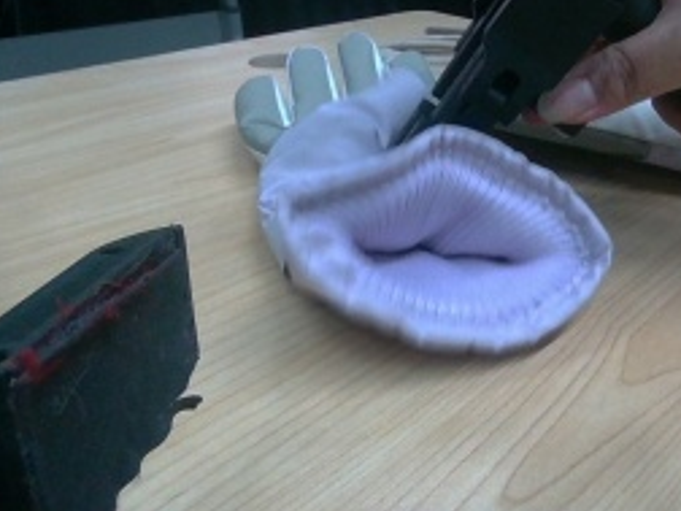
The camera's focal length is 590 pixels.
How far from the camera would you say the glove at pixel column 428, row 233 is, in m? 0.208 m
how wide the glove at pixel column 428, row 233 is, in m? 0.072 m
